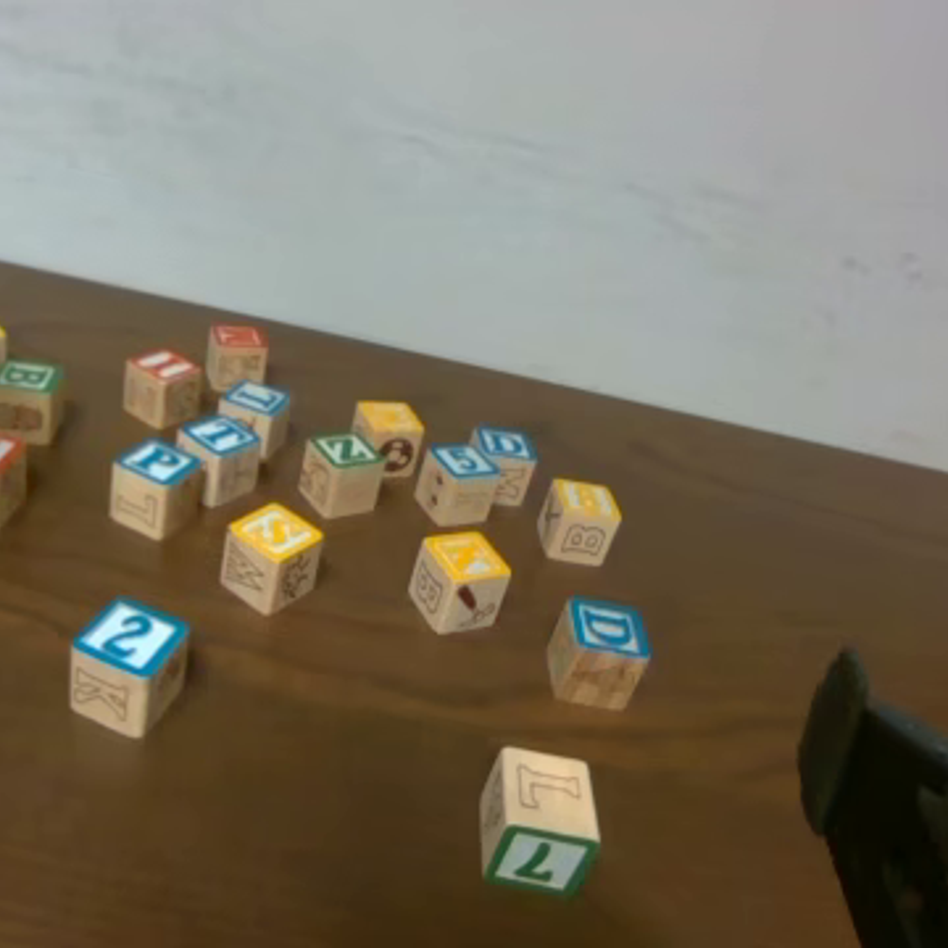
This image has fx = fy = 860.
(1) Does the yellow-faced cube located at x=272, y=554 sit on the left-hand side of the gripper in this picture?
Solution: Yes
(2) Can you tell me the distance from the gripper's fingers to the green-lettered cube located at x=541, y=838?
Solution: 7.5 inches
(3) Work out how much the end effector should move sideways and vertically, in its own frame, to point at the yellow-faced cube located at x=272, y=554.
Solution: Left by 1.5 inches and down by 4.0 inches
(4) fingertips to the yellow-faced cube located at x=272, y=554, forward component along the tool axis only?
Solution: 8.9 inches
